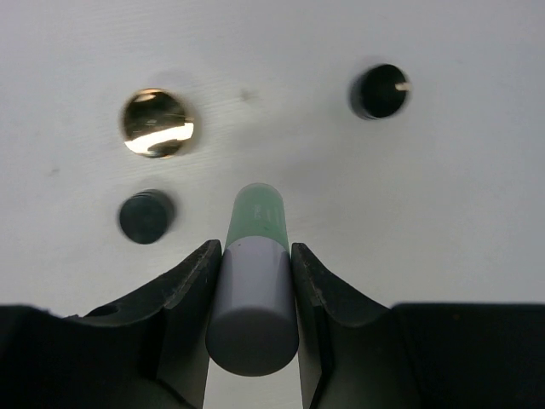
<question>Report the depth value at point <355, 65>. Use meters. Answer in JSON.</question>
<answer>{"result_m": 0.305}</answer>
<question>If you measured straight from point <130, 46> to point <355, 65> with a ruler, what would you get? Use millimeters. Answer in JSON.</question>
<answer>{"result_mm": 201}</answer>
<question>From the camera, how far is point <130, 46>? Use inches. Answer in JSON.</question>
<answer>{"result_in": 11.3}</answer>
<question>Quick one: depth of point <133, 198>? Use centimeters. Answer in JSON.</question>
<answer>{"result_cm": 28.7}</answer>
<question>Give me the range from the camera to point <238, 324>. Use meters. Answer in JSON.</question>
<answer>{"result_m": 0.101}</answer>
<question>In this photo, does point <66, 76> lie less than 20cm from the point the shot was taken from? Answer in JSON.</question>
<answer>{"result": false}</answer>
